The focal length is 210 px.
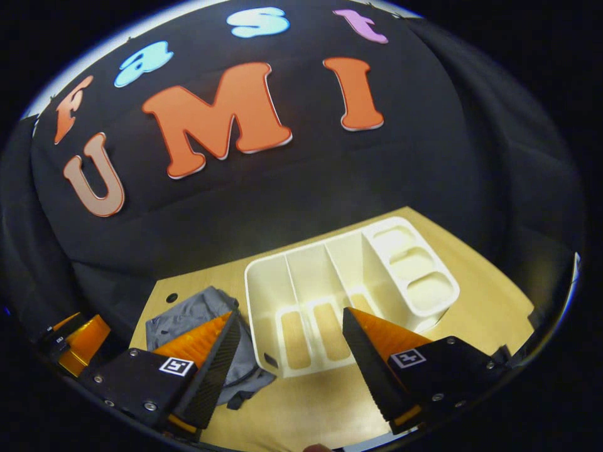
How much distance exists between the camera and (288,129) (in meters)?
0.50

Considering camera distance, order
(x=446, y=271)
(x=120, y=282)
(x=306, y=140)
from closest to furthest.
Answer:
(x=446, y=271) < (x=306, y=140) < (x=120, y=282)

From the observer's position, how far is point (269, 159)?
0.54 m

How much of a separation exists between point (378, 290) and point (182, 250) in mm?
666

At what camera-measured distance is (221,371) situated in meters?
0.08

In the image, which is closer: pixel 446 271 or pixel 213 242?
pixel 446 271

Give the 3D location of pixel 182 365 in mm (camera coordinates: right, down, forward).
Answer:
(-50, 70, 56)

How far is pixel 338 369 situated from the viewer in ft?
0.93

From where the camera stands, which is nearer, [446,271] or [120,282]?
[446,271]

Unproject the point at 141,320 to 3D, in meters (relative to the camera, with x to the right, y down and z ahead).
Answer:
(-0.653, 0.446, 0.540)

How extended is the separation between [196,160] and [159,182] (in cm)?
14.7

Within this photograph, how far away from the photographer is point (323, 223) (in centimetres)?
73.0

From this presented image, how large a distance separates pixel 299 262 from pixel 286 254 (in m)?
0.04

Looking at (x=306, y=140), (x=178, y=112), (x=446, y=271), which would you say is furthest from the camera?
(x=306, y=140)

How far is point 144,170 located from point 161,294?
0.60 meters

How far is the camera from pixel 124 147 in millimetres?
374

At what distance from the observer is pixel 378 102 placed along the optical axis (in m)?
0.50

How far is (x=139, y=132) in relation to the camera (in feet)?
1.21

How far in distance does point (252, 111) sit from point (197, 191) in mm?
310

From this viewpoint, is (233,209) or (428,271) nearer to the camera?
(428,271)

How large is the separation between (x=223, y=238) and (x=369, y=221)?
1.842ft

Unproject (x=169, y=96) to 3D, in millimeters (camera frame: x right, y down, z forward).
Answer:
(-335, -400, 338)

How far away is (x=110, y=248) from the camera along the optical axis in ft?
1.83
